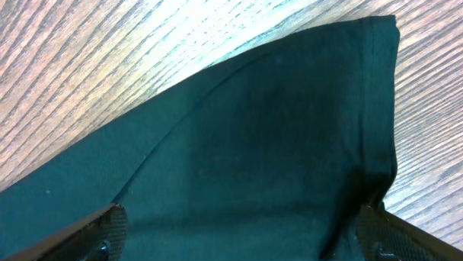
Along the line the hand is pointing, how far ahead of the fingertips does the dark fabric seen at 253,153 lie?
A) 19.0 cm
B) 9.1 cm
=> B
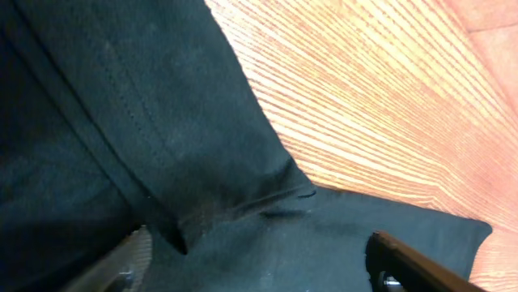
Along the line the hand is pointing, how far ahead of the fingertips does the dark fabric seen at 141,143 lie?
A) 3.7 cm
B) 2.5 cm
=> B
